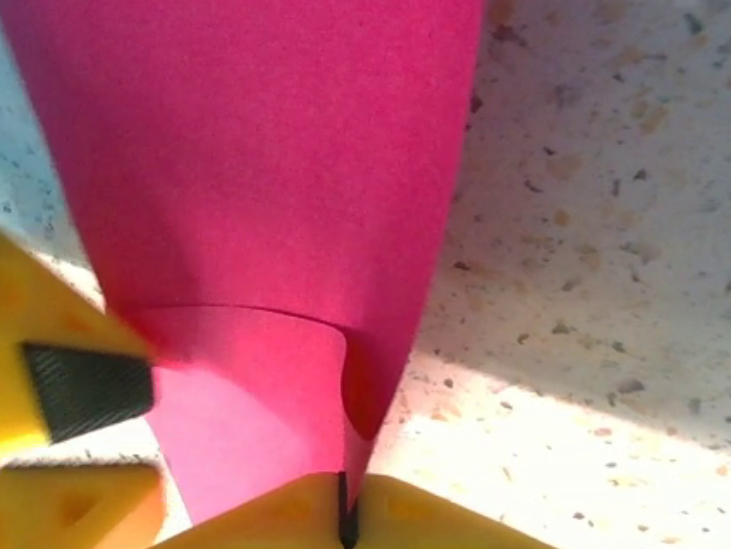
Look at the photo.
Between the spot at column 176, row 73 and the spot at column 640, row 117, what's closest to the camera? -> The spot at column 640, row 117
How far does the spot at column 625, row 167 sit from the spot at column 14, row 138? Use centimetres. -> Around 11.6 centimeters
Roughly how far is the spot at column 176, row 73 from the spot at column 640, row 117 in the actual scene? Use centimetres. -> Around 6.6 centimeters
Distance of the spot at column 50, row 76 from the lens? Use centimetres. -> Around 11.3 centimeters
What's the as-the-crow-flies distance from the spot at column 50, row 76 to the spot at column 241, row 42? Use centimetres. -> Around 4.2 centimeters
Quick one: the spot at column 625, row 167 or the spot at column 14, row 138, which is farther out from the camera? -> The spot at column 14, row 138
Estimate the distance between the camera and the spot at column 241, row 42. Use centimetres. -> Around 9.3 centimeters
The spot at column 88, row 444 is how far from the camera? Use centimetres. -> Around 18.0 centimeters
